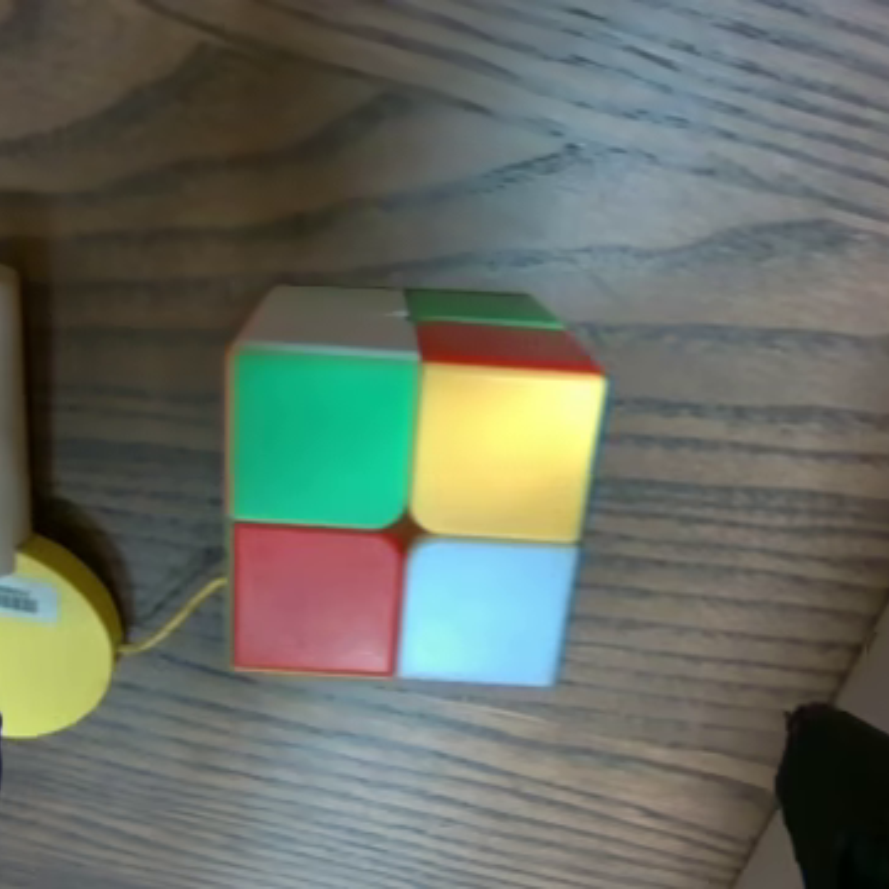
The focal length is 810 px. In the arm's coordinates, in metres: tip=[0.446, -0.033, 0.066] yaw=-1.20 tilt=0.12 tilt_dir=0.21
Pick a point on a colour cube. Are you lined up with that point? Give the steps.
Colour cube: at (413, 485)
Going straight down, the gripper lands at: (385, 633)
Error right in the picture ≈ 0.004 m
Error up in the picture ≈ 0.023 m
Picture right, in the arm's axes = (cos(yaw), sin(yaw)) = (cos(-1.20), sin(-1.20)) = (0.362, -0.932)
Picture up, in the arm's axes = (-sin(yaw), cos(yaw)) = (0.932, 0.362)
Move = error right × picture right + error up × picture up = 0.004 × (0.362, -0.932) + 0.023 × (0.932, 0.362) = (0.023, 0.005) m
Target = tip + move = (0.446, -0.033) + (0.023, 0.005) = (0.469, -0.028) m
Distance to move = √(0.023² + 0.005²) = 0.024 m
Lined up (within 0.02 m)? 0.024 ≥ 0.02, so no
